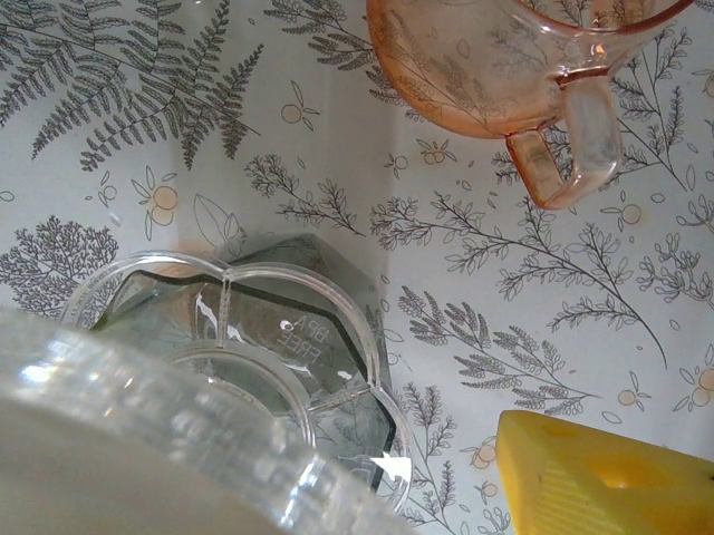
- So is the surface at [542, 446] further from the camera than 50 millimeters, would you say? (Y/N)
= Y.
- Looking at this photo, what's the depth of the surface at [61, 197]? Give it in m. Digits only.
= 0.191
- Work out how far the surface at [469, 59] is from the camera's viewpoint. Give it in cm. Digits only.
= 18.5
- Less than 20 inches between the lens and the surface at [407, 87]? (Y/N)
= Y.
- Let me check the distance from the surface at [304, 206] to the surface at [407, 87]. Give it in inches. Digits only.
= 2.7
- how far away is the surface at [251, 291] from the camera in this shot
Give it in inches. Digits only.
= 7.6
